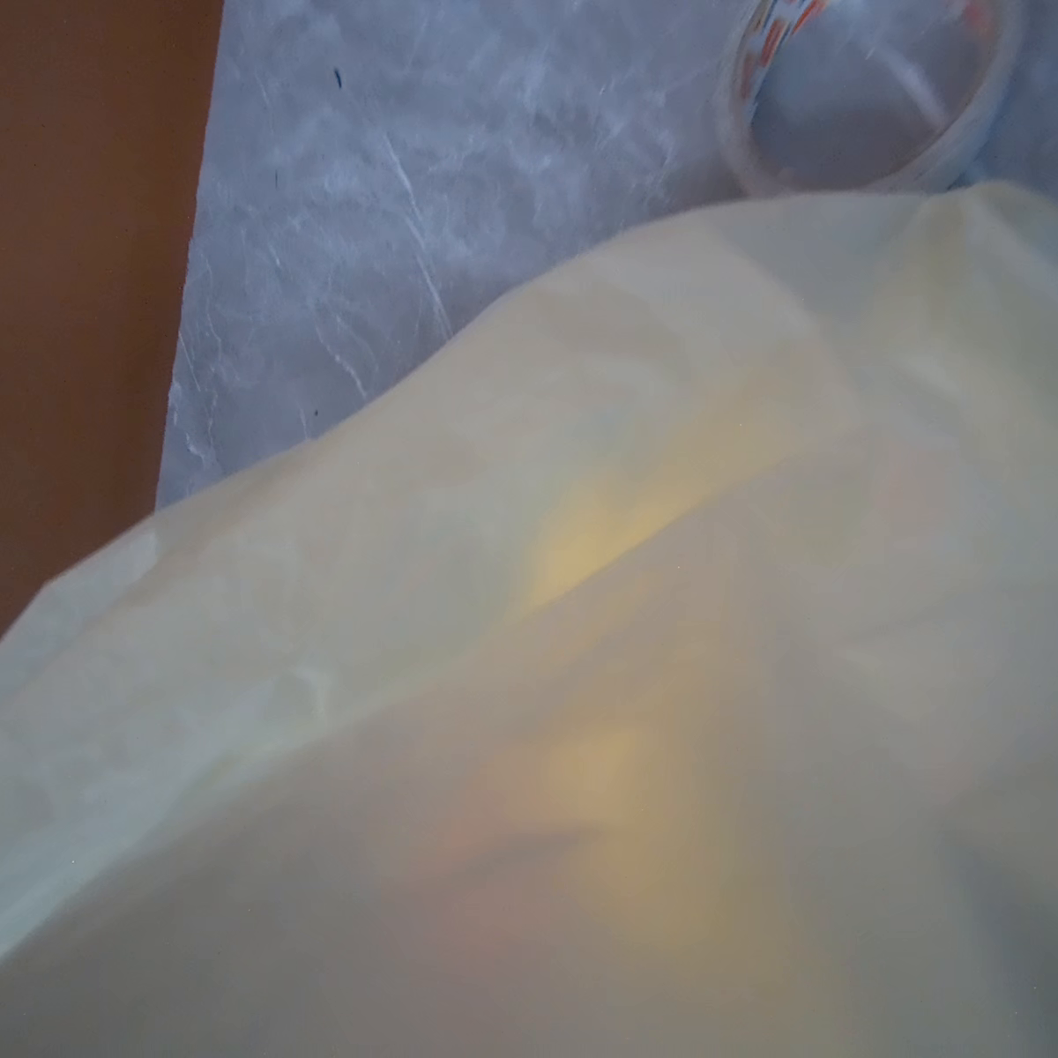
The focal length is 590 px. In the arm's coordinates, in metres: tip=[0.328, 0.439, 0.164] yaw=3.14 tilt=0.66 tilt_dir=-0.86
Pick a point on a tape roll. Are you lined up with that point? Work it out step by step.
Tape roll: at (869, 91)
Spot straight below the gripper: (783, 659)
Gap right in the picture ≈ 0.033 m
Gap up in the picture ≈ 0.195 m
Picture right, in the arm's axes = (cos(yaw), sin(yaw)) = (cos(3.14), sin(3.14)) = (-1.000, 0.002)
Picture up, in the arm's axes = (-sin(yaw), cos(yaw)) = (-0.002, -1.000)
Move = gap right × picture right + gap up × picture up = 0.033 × (-1.000, 0.002) + 0.195 × (-0.002, -1.000) = (-0.033, -0.195) m
Goal = tip + move = (0.328, 0.439) + (-0.033, -0.195) = (0.295, 0.244) m
Length of the move = √((-0.033)² + (-0.195)²) = 0.198 m
Lined up (within 0.02 m)? 0.198 ≥ 0.02, so no
